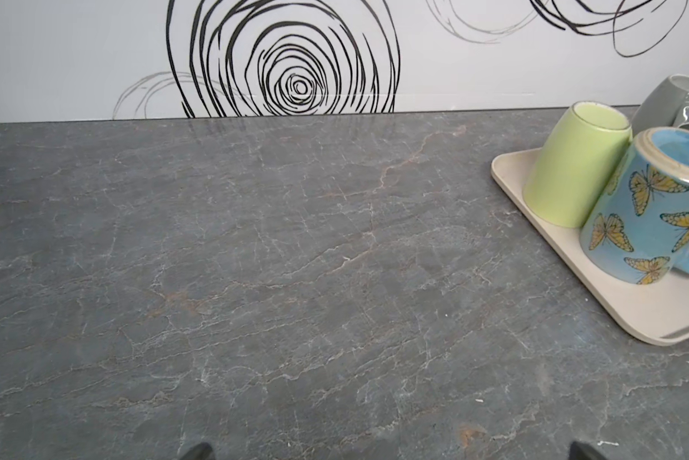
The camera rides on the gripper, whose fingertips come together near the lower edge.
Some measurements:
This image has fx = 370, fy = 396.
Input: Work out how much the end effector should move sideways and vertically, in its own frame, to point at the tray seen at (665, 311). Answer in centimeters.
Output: The gripper should go 25.3 centimeters right and 12.1 centimeters down.
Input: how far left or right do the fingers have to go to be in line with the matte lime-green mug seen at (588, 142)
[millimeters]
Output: Around 189 millimeters right.
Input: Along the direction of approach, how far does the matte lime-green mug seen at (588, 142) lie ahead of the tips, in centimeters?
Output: Around 30.2 centimeters to go.
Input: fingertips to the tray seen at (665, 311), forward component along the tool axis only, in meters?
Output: Looks like 0.220 meters.
